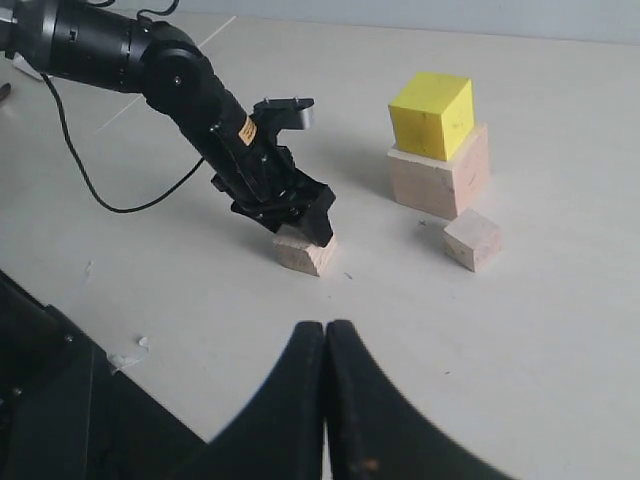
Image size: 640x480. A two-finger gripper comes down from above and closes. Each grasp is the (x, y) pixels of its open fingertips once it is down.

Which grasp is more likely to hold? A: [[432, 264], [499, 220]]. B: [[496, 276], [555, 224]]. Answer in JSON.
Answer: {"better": "A", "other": "misses"}

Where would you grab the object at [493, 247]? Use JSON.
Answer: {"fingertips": [[437, 250], [510, 243]]}

